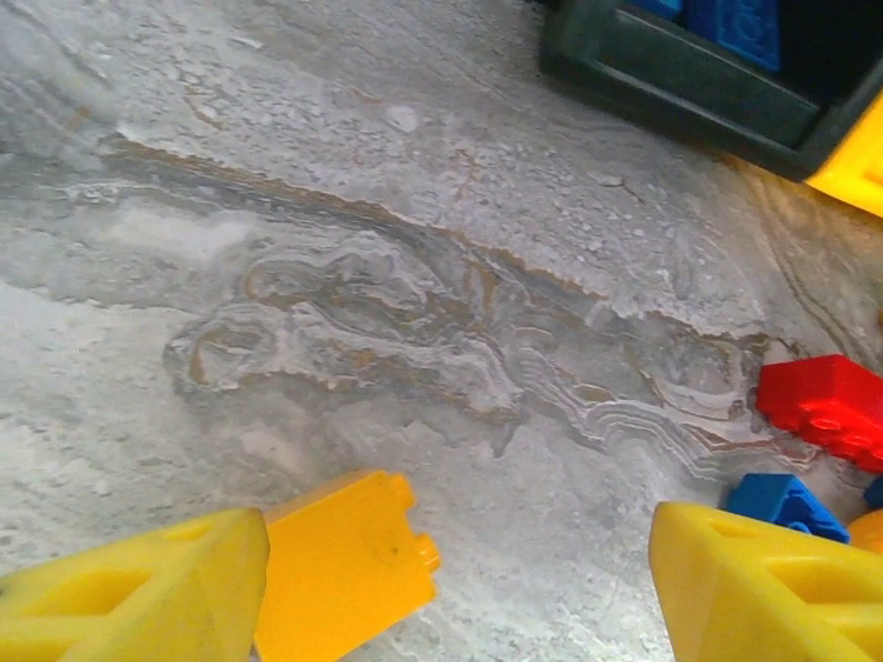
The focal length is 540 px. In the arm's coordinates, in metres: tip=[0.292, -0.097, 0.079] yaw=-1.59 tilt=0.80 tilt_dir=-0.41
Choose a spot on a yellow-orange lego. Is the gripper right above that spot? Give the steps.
Yellow-orange lego: pixel (345, 566)
Where the gripper would land: (399, 523)
Offset right in the image ≈ -0.012 m
Offset up in the image ≈ -0.009 m
Image right, in the arm's axes = (cos(yaw), sin(yaw)) = (cos(-1.59), sin(-1.59)) = (-0.019, -1.000)
Image up, in the arm's axes = (-sin(yaw), cos(yaw)) = (1.000, -0.019)
Move = offset right · image right + offset up · image up = -0.012 · (-0.019, -1.000) + (-0.009) · (1.000, -0.019) = (-0.009, 0.012) m
Target = tip + move = (0.292, -0.097) + (-0.009, 0.012) = (0.283, -0.085) m
Length of the move = √((-0.009)² + 0.012²) = 0.015 m
Lined up (within 0.02 m)? 0.015 < 0.02, so yes
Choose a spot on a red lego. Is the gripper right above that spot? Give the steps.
Red lego: pixel (828, 407)
Where the gripper would land: (399, 523)
Offset right in the image ≈ 0.154 m
Offset up in the image ≈ 0.035 m
Image right, in the arm's axes = (cos(yaw), sin(yaw)) = (cos(-1.59), sin(-1.59)) = (-0.019, -1.000)
Image up, in the arm's axes = (-sin(yaw), cos(yaw)) = (1.000, -0.019)
Move = offset right · image right + offset up · image up = 0.154 · (-0.019, -1.000) + 0.035 · (1.000, -0.019) = (0.032, -0.155) m
Target = tip + move = (0.292, -0.097) + (0.032, -0.155) = (0.324, -0.252) m
Length of the move = √(0.032² + (-0.155)²) = 0.158 m
Lined up (within 0.02 m)? 0.158 ≥ 0.02, so no
